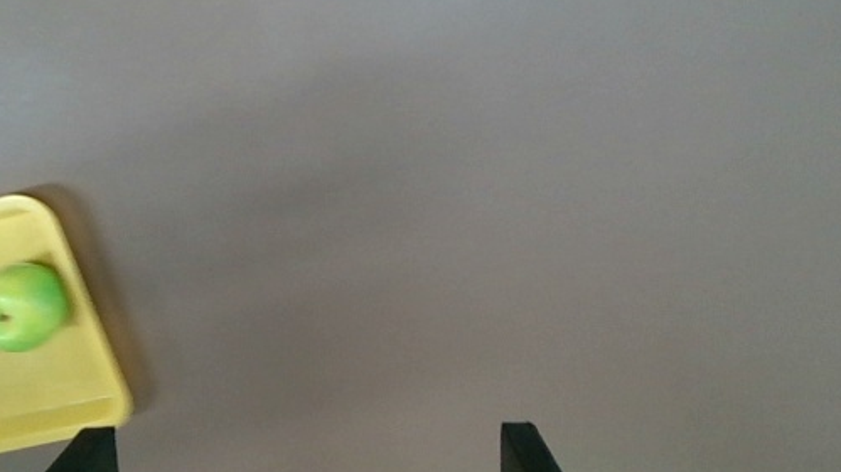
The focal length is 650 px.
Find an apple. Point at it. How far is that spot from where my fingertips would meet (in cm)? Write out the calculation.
Where the fingertips would meet: pixel (309, 437), depth ≈ 16.4 cm
Apple: pixel (21, 305), depth ≈ 59.4 cm
Ahead = object depth − fingertip depth = 59.4 − 16.4 = 43.0 cm
Right of the fingertips ≈ -29.3 cm
Down from the fingertips ≈ 3.7 cm
Distance = √(ahead² + right² + down²) = √(43.0² + (-29.3)² + 3.7²) = 52.2 cm
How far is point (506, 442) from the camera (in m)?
0.147
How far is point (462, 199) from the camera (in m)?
0.609
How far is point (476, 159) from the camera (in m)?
0.598
